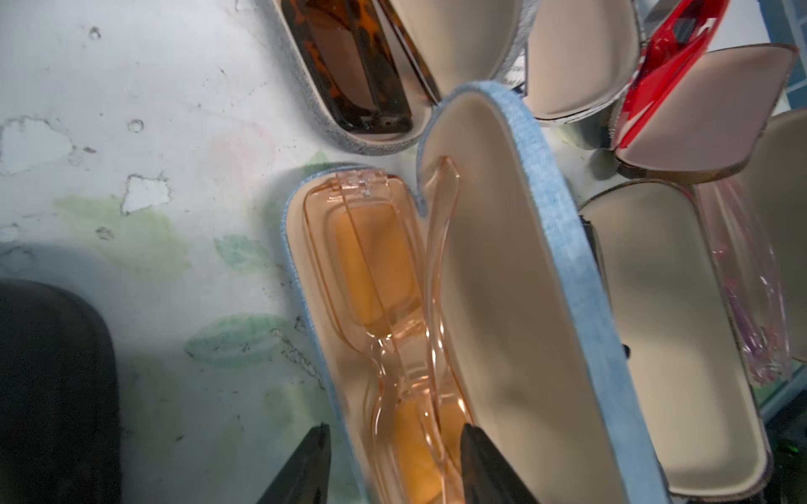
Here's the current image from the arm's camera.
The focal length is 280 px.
Operator: How far left/right must the TCP travel to sit in line with the lid seen at (693, 144)?
Robot: right by 17.8 cm
Operator: Tell me how much farther the gripper must advance to line up with the lid seen at (693, 144).
Robot: roughly 11.9 cm
Operator: I want to point straight at the lid seen at (693, 144). In my camera view, up or down?
Robot: up
